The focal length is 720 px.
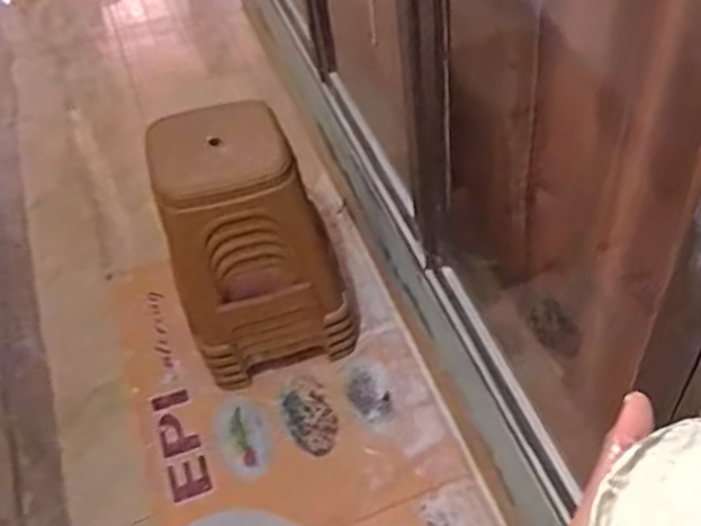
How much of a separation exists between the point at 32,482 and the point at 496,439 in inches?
40.87

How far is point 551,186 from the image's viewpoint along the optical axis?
5.739ft

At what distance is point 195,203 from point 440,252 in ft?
1.582

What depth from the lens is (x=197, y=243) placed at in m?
1.549

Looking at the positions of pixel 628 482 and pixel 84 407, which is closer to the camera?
pixel 628 482

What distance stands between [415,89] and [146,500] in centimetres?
105.2

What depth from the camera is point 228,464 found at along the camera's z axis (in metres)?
1.690

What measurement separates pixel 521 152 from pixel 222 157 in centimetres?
59.2

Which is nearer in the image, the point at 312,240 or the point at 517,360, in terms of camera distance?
the point at 312,240

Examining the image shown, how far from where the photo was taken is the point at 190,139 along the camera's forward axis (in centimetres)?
155.4

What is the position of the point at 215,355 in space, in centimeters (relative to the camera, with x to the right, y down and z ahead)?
(-29.5, 21.4, 173.6)

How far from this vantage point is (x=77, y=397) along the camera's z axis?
1834mm

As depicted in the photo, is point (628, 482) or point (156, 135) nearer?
point (628, 482)

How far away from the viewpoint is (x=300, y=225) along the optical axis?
160.3 centimetres

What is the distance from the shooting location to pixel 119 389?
1.833 m

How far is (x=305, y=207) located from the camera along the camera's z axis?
5.337 ft

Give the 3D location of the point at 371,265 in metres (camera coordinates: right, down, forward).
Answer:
(0.068, 0.008, 2.039)

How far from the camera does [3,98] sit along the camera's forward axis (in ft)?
8.637

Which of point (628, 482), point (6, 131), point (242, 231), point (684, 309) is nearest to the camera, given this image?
point (628, 482)

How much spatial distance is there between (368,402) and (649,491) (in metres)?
1.450

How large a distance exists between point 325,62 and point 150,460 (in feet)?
3.438

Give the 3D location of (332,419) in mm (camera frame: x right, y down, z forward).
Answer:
(-37, 376, 1754)

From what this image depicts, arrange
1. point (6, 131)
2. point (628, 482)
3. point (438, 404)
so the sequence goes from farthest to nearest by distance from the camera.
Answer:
point (6, 131)
point (438, 404)
point (628, 482)
